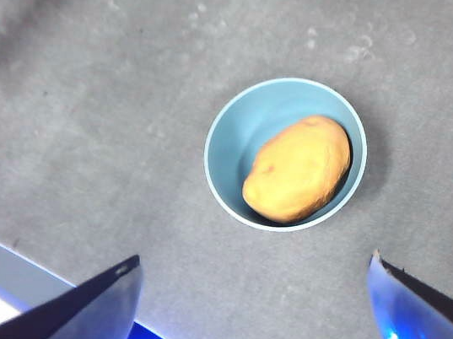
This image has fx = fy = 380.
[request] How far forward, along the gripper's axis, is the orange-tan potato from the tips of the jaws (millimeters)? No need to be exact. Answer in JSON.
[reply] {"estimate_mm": 147}
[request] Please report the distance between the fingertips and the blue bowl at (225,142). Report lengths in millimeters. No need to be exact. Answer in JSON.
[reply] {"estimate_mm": 192}
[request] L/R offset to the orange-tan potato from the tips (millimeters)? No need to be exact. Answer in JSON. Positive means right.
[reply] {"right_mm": 32}
